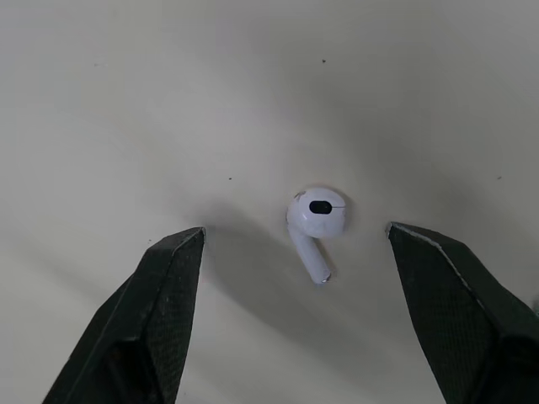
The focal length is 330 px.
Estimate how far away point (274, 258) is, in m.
0.107
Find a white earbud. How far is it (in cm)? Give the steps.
Pixel: (314, 220)
Edge pixels: (303, 262), (325, 187)
Span in the image = sqrt((325 - 303)^2 + (262 - 187)^2) = 78 px
Real span: about 2.5 cm
Depth = focal length * real span / span in the image = 330 * 2.5 / 78 = 10.6 cm
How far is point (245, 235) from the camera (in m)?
0.105
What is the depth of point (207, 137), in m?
0.097
